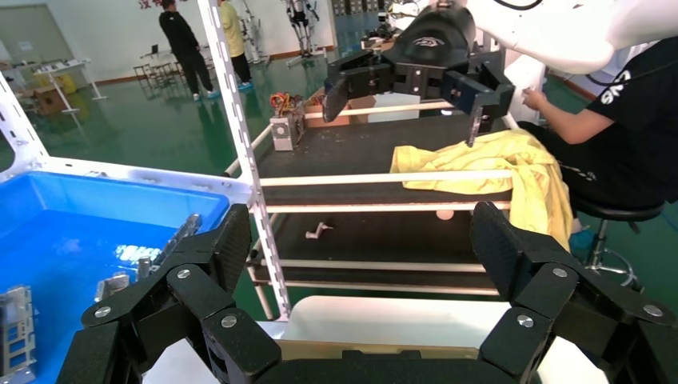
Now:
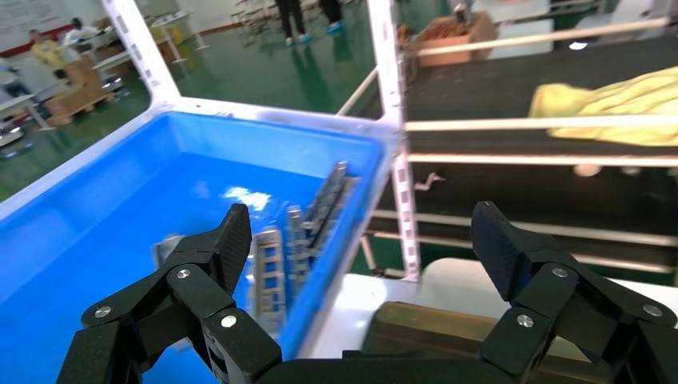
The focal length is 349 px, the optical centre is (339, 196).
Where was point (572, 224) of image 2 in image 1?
[434, 260]
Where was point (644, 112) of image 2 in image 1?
[462, 168]
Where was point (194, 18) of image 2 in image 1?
[90, 67]
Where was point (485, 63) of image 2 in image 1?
[362, 126]
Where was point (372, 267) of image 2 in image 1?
[266, 315]
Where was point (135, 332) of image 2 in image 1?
on the gripper
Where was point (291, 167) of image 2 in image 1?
[152, 221]
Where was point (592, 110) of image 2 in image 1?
[430, 167]
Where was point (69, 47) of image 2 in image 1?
out of view
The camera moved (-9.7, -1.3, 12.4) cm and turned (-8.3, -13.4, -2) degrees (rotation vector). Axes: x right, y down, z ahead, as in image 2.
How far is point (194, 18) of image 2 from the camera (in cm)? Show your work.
In image 1: (90, 67)
Lens distortion: small
Corrected for the turn = (90, 67) rotated by (8.3, 13.4, 2) degrees = (191, 20)
Parallax in x = 191 - 194 = -3 px, too small to triangulate
Depth by eye ~ 553.6 cm
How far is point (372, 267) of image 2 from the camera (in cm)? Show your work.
In image 1: (266, 315)
Lens distortion: small
Corrected for the turn = (266, 315) rotated by (8.3, 13.4, 2) degrees = (347, 258)
Parallax in x = 347 - 372 = -25 px
Pixels from centre = 347 - 339 = 8 px
Depth = (focal length * move right - pixels from centre * move ahead) / parallax = (349 * (-9.7) - 8 * 12.4) / (-25) = (-3385.3 - 99.2) / (-25) = -3484.5 / (-25) = 139.4 cm
